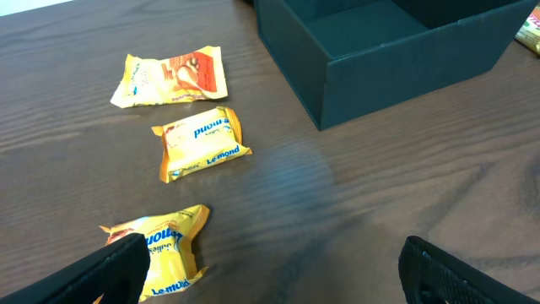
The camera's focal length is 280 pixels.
To set a cup down right next to the box at (366,53), which side of the image should it go on, left or right?
Right
If the gripper moved sideways into the yellow packet at (182,78), which side of the gripper, left or right, would lead into the contact, as the camera sees it?
Left
